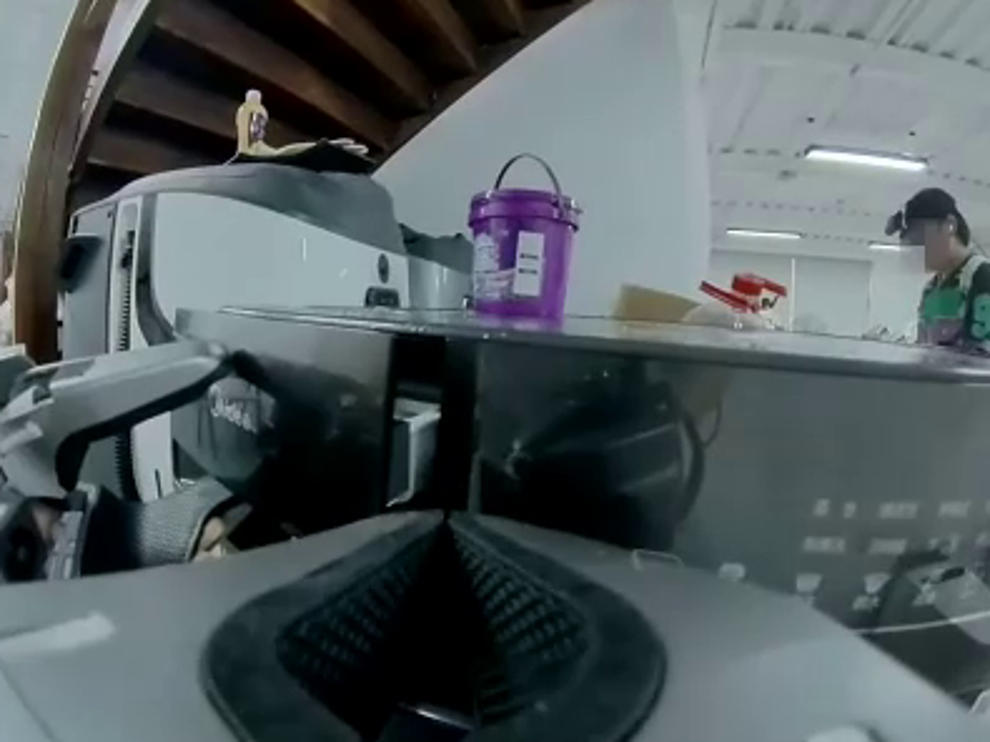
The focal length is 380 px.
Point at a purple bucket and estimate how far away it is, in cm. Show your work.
Location: (525, 229)
Opposite edges: (472, 228), (571, 245)
Size in the image = sqrt((571 - 472)^2 + (245 - 228)^2) = 100 px
True size: about 14.1 cm
Distance from the camera = focal length * true size / size in the image = 380 * 14.1 / 100 = 53.6 cm
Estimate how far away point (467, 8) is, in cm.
127.7
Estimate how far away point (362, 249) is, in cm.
61.0
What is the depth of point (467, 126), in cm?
162.0
